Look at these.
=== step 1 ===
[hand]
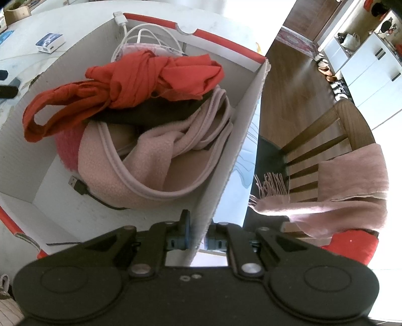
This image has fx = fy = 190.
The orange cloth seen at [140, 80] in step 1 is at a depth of 12.7 centimetres.
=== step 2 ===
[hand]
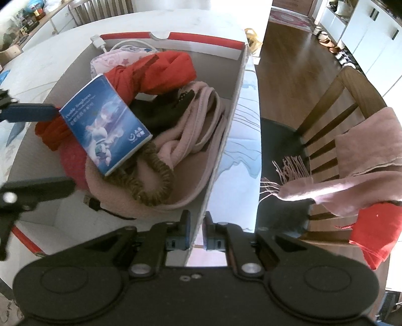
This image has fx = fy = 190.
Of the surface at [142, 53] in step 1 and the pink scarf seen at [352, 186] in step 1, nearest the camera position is the surface at [142, 53] in step 1.
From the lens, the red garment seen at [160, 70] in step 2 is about 14.5 centimetres away.
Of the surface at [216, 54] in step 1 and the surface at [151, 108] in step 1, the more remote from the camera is the surface at [216, 54] in step 1.
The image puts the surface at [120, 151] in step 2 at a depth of 13.6 centimetres.
